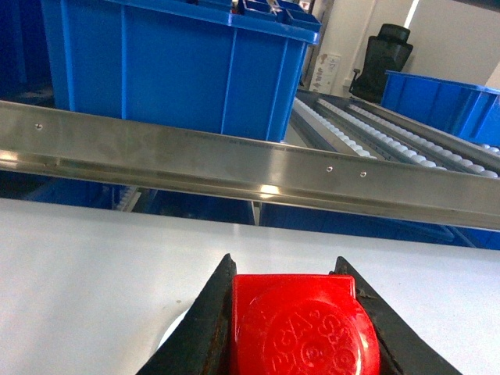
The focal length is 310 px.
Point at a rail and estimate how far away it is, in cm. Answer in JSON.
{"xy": [235, 167], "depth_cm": 46.0}
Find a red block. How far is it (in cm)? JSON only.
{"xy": [301, 329], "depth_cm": 6.3}
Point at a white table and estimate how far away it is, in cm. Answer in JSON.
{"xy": [94, 273], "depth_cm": 42.3}
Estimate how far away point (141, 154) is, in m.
0.437
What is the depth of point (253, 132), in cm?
44.7
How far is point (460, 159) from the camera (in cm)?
77.3
